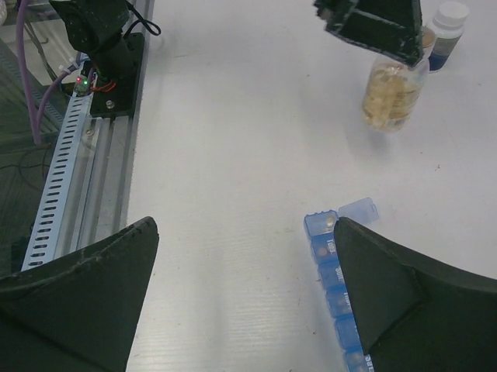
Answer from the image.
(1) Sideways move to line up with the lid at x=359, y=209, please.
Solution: 12.4 cm to the right
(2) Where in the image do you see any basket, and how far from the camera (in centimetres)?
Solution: I don't see the basket anywhere in the frame.
